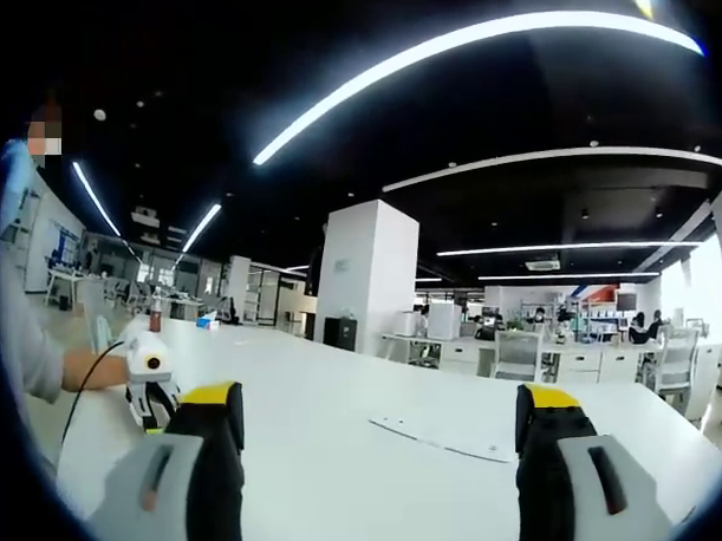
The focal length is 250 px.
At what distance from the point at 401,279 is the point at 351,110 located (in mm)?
2410

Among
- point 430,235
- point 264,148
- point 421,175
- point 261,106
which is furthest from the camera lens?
point 430,235

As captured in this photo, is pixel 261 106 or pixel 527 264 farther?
pixel 527 264

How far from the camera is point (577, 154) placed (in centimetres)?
164.4

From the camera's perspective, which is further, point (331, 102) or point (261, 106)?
point (261, 106)

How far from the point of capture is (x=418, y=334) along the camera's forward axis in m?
2.80

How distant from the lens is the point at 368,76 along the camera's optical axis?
1419 millimetres

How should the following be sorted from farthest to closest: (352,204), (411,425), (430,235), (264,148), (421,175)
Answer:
1. (430,235)
2. (352,204)
3. (421,175)
4. (264,148)
5. (411,425)

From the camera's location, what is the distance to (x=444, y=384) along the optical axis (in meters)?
0.76

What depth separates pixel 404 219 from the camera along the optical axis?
3852 mm

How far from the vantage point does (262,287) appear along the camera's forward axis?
5.48 metres

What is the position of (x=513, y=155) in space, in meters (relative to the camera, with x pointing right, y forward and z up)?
(1.628, 2.146, 1.286)

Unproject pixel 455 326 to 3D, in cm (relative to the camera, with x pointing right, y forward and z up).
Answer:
(101.6, 251.7, -60.4)

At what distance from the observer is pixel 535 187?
2569 millimetres

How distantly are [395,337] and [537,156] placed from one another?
8.560ft

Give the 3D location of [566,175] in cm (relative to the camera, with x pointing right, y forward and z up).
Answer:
(248.1, 212.6, 121.7)

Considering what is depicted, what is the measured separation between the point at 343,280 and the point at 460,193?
2.06m

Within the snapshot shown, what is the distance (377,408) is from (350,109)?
8.045 ft

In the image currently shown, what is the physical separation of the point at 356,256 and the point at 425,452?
3212mm

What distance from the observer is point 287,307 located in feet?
18.13

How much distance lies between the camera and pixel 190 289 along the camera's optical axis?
17.352 ft

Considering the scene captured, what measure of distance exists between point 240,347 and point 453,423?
971 millimetres

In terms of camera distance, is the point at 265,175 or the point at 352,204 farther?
the point at 352,204
